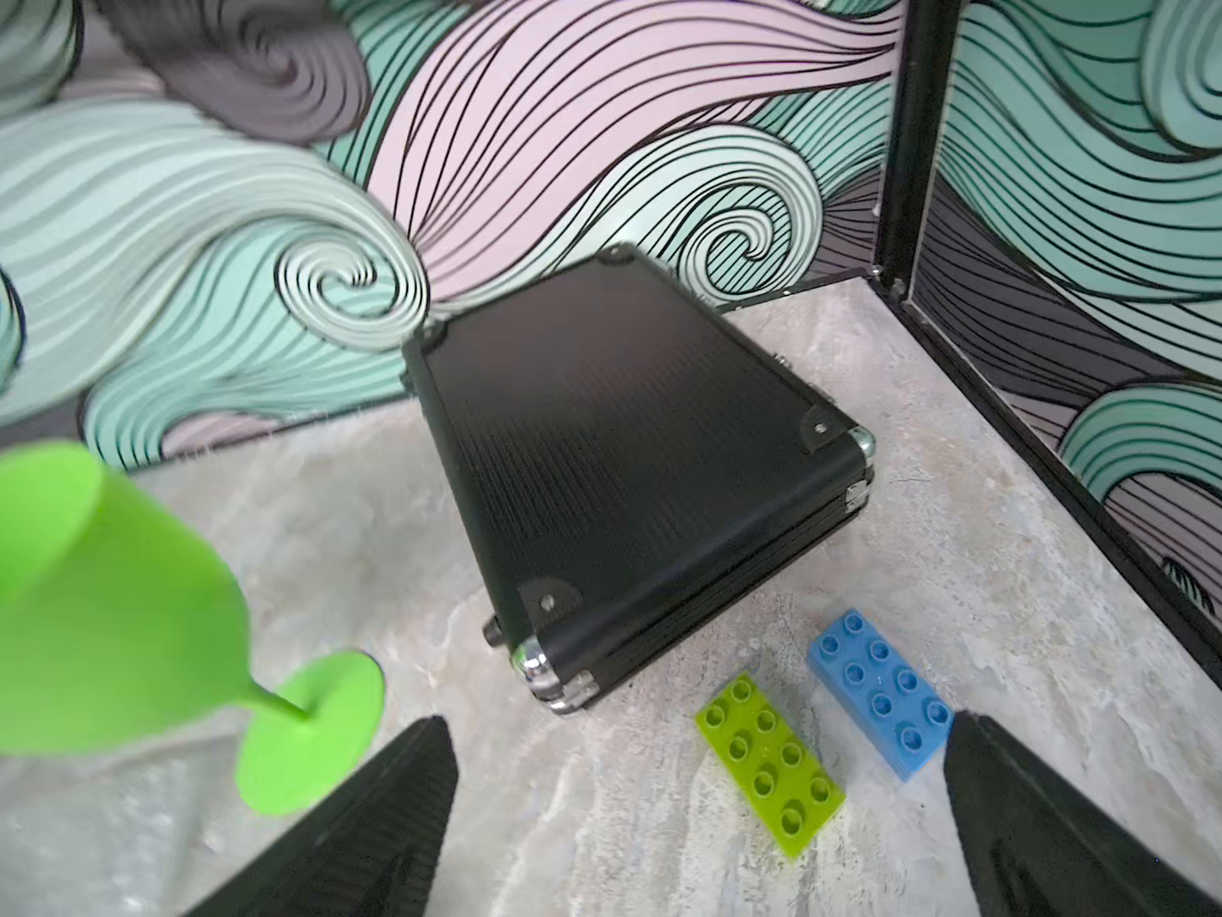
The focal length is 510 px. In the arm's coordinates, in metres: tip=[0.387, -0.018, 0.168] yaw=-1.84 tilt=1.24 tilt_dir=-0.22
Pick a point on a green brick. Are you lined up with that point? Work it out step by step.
Green brick: at (773, 766)
Where the gripper would land if it went straight down: (734, 880)
Error right in the picture ~ 0.021 m
Error up in the picture ~ 0.035 m
Picture right, in the arm's axes = (cos(yaw), sin(yaw)) = (cos(-1.84), sin(-1.84)) = (-0.266, -0.964)
Picture up, in the arm's axes = (-sin(yaw), cos(yaw)) = (0.964, -0.266)
Move = error right * picture right + error up * picture up = 0.021 * (-0.266, -0.964) + 0.035 * (0.964, -0.266) = (0.028, -0.030) m
New position = tip + move = (0.387, -0.018) + (0.028, -0.030) = (0.415, -0.048) m
Distance to move = sqrt(0.028**2 + (-0.030)**2) = 0.041 m
Lined up (within 0.02 m)? 0.041 >= 0.02, so no
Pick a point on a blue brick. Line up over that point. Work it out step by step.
Blue brick: at (879, 693)
Where the gripper would land if it went straight down: (734, 880)
Error right in the picture ~ 0.071 m
Error up in the picture ~ 0.062 m
Picture right, in the arm's axes = (cos(yaw), sin(yaw)) = (cos(-1.84), sin(-1.84)) = (-0.266, -0.964)
Picture up, in the arm's axes = (-sin(yaw), cos(yaw)) = (0.964, -0.266)
Move = error right * picture right + error up * picture up = 0.071 * (-0.266, -0.964) + 0.062 * (0.964, -0.266) = (0.041, -0.085) m
New position = tip + move = (0.387, -0.018) + (0.041, -0.085) = (0.428, -0.103) m
Distance to move = sqrt(0.041**2 + (-0.085)**2) = 0.094 m
Lined up before moving (within 0.02 m)? 0.094 >= 0.02, so no
